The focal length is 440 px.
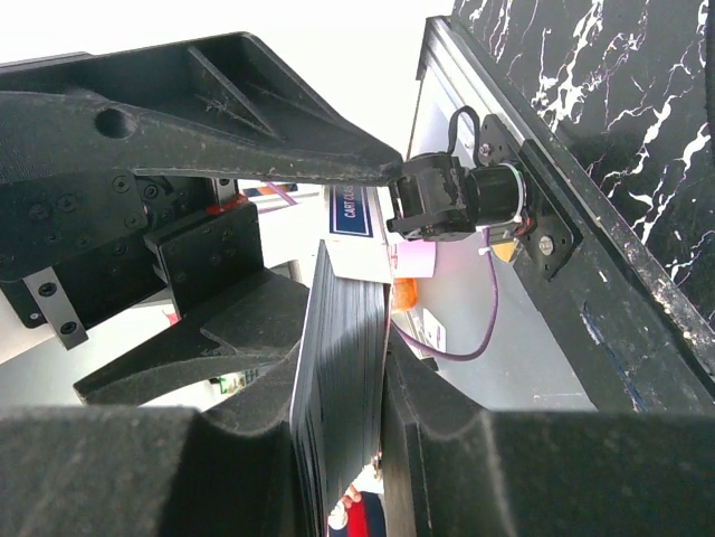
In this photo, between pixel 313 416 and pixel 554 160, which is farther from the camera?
pixel 554 160

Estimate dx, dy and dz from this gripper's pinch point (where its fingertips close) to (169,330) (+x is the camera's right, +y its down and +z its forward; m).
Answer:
(-0.079, 0.005, 0.037)

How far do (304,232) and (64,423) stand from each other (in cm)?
43.1

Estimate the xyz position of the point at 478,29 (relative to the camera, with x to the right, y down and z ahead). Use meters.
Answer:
(0.140, -0.283, 0.505)

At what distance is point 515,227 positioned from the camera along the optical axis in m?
0.480

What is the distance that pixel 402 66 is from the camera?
0.673 meters

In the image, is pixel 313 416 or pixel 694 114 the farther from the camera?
pixel 694 114

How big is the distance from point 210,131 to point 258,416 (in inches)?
3.37

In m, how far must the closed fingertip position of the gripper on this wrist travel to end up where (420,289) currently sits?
0.730

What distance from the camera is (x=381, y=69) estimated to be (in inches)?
26.36

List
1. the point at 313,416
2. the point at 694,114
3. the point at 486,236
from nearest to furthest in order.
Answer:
1. the point at 313,416
2. the point at 694,114
3. the point at 486,236

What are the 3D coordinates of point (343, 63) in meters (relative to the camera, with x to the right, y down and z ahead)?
(-0.021, -0.310, 0.646)

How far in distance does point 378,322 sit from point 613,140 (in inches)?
12.85

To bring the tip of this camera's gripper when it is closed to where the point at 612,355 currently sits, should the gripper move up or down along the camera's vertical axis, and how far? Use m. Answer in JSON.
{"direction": "down", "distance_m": 0.052}

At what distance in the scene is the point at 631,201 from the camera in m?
0.334

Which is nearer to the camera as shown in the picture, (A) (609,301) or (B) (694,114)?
(B) (694,114)

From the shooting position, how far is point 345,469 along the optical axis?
104 mm

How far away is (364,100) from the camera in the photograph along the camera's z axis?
70.4 centimetres

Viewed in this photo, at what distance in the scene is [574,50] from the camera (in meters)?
0.365

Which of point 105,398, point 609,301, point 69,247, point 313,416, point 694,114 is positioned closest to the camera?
point 313,416

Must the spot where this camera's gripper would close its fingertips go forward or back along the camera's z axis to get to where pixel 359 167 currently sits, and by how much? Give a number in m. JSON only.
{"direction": "back", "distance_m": 0.022}

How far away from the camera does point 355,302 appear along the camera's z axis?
108mm

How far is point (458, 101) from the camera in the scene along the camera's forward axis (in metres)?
0.585

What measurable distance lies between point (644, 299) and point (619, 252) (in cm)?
4.2

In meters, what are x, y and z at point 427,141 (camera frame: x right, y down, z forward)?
(0.113, -0.215, 0.717)

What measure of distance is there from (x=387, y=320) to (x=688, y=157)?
285 millimetres

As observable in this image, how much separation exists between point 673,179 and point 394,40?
1.536 ft
